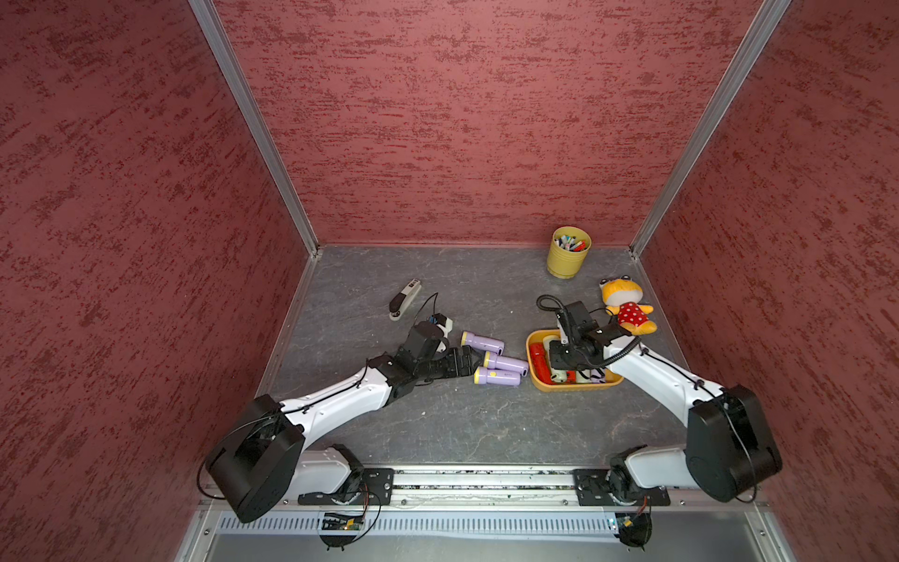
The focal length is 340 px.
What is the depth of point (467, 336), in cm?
95.8
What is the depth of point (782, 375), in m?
0.706
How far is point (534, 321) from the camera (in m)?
1.041
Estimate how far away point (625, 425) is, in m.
0.851
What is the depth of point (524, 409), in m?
0.872
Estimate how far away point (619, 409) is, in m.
0.876
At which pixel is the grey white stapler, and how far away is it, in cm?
(411, 290), 105.9 cm
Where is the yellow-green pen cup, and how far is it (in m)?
(569, 247), 1.056 m
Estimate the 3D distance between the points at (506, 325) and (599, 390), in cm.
30.6
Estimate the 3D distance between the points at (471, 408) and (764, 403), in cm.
65.9
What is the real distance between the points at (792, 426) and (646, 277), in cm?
61.5
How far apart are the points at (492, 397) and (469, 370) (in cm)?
20.0
